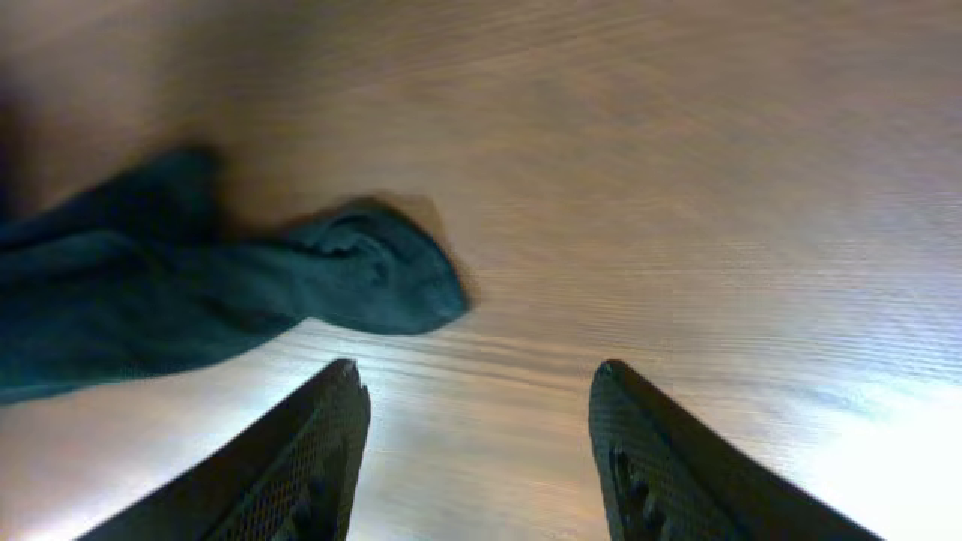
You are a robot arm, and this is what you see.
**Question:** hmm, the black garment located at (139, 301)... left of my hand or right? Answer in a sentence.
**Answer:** Aligning the TCP with the black garment located at (139, 301) requires a shift to the left.

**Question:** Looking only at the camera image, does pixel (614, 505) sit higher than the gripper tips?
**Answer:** No.

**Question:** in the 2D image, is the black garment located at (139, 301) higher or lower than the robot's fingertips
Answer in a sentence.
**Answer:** In the 2D image, the black garment located at (139, 301) appears higher than the robot's fingertips.

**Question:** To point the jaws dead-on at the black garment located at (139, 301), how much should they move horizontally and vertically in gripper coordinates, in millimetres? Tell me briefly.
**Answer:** Go 248 mm left and 97 mm down.

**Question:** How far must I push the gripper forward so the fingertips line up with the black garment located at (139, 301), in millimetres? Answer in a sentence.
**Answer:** The fingertips would draw even with the black garment located at (139, 301) after a forward move of 238 mm.

